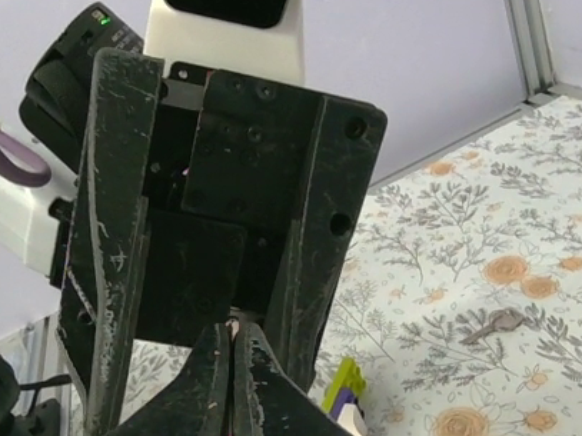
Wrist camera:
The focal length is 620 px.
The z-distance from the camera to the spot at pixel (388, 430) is 48.0 cm.
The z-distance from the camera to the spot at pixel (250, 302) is 22.5 cm.
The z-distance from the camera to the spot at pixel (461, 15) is 85.2 cm.
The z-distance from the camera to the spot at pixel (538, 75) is 89.7 cm.
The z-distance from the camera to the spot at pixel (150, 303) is 22.1 cm.
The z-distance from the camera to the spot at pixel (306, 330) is 17.6 cm.
